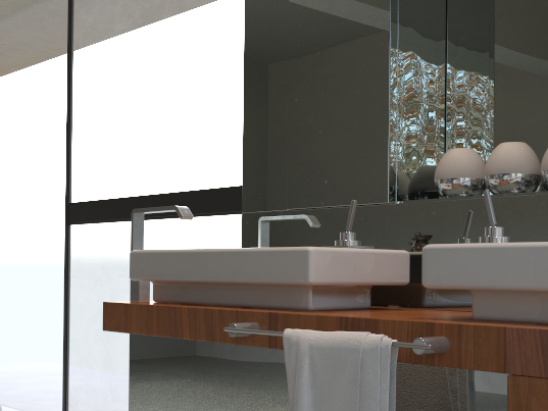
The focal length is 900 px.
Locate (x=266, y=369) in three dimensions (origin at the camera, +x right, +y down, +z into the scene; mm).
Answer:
(-17, 385, 2098)

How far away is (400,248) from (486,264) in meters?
0.68

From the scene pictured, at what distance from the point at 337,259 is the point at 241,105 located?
11.3ft

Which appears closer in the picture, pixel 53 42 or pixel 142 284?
pixel 142 284

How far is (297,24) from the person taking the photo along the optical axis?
268 cm

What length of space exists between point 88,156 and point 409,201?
4.34 metres

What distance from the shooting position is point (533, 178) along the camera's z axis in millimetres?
2173

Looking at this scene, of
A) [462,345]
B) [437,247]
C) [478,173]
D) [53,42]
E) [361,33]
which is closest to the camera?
[462,345]

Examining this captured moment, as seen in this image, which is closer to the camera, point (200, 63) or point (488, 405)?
point (488, 405)

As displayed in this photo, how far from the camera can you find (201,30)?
5696 millimetres

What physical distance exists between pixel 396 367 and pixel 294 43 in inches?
47.4

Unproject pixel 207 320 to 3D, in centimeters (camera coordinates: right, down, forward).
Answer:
(-16, 28, 220)

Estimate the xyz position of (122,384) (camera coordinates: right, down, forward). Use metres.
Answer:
(-1.66, 1.98, 9.85)

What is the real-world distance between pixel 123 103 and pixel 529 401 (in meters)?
4.95

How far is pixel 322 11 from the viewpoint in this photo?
2606 millimetres

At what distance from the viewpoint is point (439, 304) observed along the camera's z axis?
7.40 feet

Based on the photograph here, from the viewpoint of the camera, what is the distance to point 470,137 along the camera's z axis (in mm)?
2483

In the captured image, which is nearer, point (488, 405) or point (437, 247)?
point (488, 405)

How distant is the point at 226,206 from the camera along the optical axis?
304 centimetres

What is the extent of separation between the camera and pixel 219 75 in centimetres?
555

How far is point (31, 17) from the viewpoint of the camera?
18.1ft

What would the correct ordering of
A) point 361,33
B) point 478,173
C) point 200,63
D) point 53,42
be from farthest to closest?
point 53,42 > point 200,63 > point 361,33 > point 478,173

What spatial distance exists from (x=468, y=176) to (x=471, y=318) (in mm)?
544
